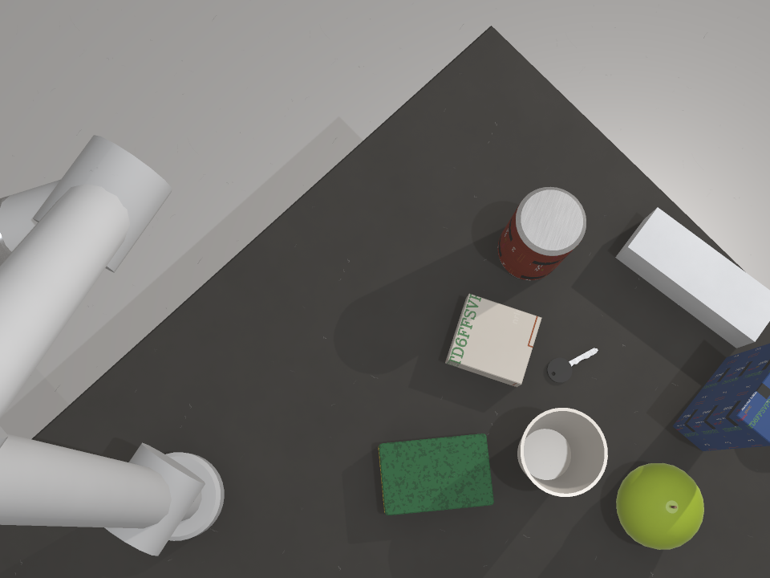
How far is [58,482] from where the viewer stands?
0.55 m

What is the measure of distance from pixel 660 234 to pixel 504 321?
0.591 feet

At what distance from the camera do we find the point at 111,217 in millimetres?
617

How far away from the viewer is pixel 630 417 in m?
1.00

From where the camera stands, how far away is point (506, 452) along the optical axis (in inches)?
38.77

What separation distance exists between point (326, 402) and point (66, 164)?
1.10 metres

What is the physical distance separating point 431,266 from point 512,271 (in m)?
0.08

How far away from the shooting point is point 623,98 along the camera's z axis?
1943mm

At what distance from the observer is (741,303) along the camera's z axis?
97.4 cm

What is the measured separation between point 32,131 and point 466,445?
1284 millimetres

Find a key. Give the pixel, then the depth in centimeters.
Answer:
(565,367), 100.0 centimeters

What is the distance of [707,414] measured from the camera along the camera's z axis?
911 millimetres

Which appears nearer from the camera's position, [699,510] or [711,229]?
[699,510]

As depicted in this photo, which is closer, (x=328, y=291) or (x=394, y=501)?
(x=394, y=501)

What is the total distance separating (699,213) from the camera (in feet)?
6.25

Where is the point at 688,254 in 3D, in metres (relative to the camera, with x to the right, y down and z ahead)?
(0.304, -0.034, 0.981)

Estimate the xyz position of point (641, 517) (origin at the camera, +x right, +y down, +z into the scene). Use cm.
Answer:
(23.8, 21.2, 91.2)

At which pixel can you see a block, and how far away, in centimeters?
[698,278], 97.7 centimeters

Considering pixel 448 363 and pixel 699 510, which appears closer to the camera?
pixel 699 510
